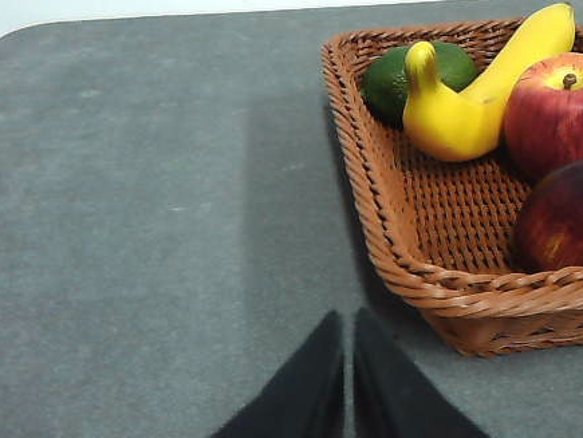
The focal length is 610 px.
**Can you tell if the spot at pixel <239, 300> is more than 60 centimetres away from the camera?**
no

